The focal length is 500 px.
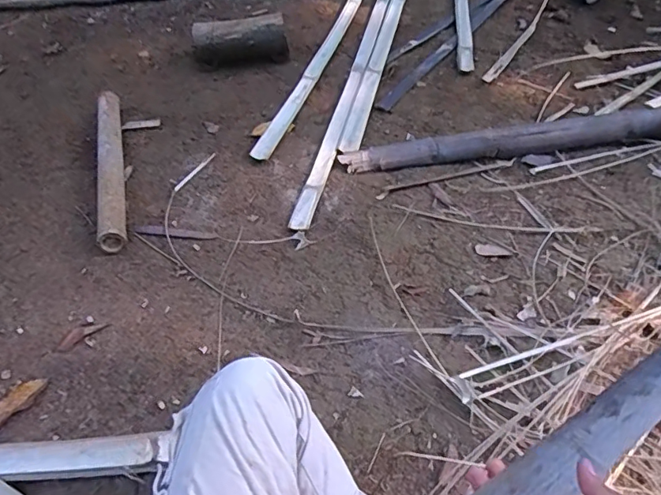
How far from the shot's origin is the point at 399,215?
1112 millimetres

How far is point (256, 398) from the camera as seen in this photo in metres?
0.549

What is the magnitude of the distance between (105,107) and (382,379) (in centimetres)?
102.0

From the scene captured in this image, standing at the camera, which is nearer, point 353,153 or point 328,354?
point 328,354

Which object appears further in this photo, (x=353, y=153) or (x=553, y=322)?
(x=353, y=153)

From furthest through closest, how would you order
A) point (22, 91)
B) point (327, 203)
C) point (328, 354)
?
point (22, 91), point (327, 203), point (328, 354)

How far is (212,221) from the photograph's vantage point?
1121 mm

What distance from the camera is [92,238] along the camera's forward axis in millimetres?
1104

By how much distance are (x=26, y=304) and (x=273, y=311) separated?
1.604 ft

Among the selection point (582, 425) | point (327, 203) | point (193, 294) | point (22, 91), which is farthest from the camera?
point (22, 91)

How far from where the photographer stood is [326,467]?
1.815 ft

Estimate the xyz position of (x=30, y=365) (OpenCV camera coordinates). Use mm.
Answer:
(-532, 209, 895)

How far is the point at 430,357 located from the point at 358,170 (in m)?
0.523

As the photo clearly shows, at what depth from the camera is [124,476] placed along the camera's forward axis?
0.738m

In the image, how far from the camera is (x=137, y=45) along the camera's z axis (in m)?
1.724

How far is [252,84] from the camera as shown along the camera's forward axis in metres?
1.529

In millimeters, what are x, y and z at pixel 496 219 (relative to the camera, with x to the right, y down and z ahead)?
(362, -62, 1081)

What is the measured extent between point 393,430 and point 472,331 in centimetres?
22.4

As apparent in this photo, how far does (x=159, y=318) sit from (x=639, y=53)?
5.095ft

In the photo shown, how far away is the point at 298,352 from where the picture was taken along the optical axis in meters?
0.880

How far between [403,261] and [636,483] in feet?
1.693

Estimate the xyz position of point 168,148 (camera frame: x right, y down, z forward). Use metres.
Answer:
(-0.426, -0.260, 1.314)

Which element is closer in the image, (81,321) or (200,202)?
(81,321)
